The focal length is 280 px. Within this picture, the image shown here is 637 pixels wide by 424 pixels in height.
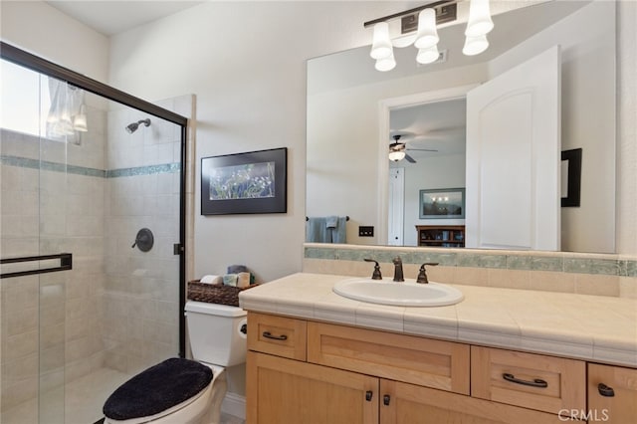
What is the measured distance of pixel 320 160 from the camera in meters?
1.63

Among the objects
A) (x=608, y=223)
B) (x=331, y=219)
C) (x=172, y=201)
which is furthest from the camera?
(x=172, y=201)

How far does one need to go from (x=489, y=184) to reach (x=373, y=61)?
86cm

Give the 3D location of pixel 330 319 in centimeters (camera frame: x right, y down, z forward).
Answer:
(4, 38, 99)

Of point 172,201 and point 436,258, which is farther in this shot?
point 172,201

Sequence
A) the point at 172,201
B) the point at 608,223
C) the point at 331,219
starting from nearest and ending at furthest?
the point at 608,223, the point at 331,219, the point at 172,201

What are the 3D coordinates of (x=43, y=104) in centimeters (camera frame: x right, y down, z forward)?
(-156, -61, 161)

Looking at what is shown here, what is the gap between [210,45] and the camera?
1957 mm

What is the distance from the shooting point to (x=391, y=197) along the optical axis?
1486mm

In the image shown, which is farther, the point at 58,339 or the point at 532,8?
the point at 58,339

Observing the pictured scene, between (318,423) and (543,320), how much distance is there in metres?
0.81

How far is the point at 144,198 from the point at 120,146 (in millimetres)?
473

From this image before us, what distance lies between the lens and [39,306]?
1628 millimetres

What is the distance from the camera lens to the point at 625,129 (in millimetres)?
1097

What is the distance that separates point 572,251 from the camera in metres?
1.17

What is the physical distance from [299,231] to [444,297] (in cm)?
86

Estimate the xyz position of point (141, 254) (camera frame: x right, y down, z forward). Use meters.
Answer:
(-1.32, 0.32, 2.12)

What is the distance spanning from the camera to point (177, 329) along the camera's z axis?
200 centimetres

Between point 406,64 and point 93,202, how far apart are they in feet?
7.63

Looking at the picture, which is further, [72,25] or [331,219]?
[72,25]

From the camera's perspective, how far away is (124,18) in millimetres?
2160

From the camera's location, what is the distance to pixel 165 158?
6.79 feet

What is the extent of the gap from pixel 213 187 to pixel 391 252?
123 centimetres
